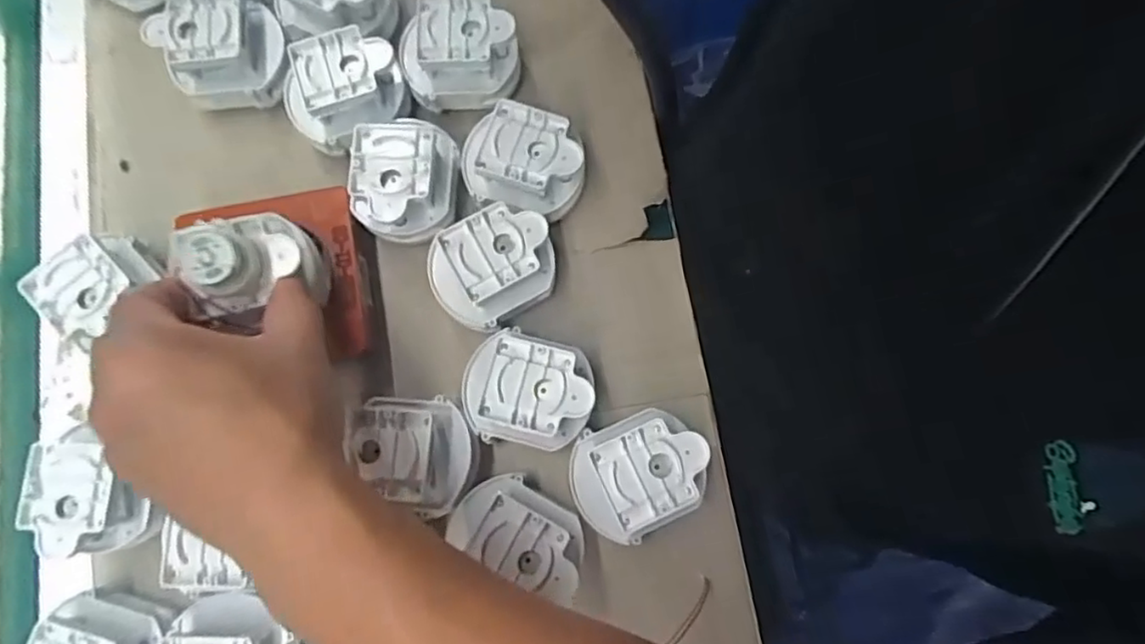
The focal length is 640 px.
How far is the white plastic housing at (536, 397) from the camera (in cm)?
35.0
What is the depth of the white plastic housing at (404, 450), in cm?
33.7
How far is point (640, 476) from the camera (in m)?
0.319
